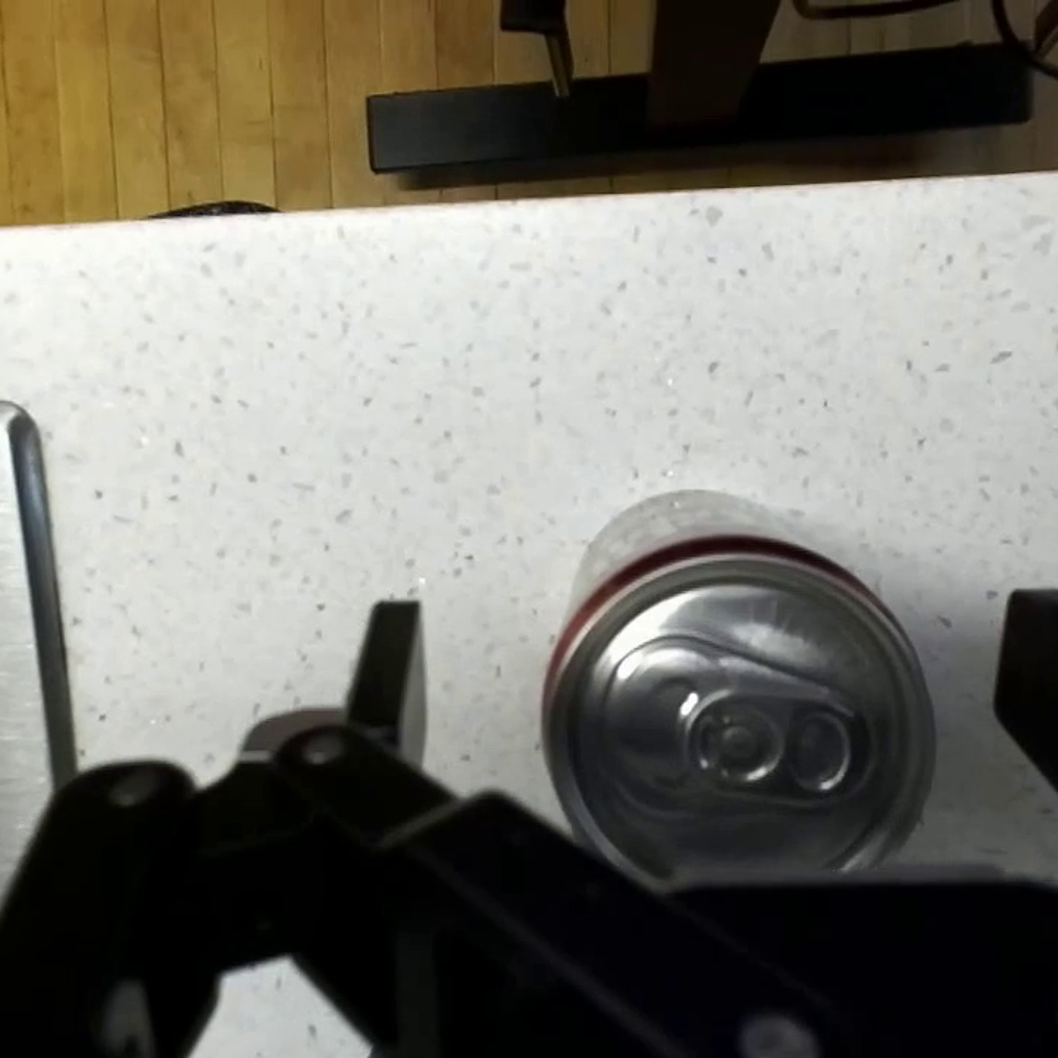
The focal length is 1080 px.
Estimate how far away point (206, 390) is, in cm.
26.0
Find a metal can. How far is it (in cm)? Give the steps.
Pixel: (732, 707)
Endpoints: (545, 690), (924, 680)
Apparent size = √((924 − 545)² + (690 − 680)²) = 379 px
Actual size ≈ 5.4 cm
Distance = focal length × actual size ÷ apparent size = 1080 × 5.4 ÷ 379 = 15.4 cm
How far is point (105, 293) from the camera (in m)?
0.26
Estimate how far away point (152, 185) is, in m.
1.16
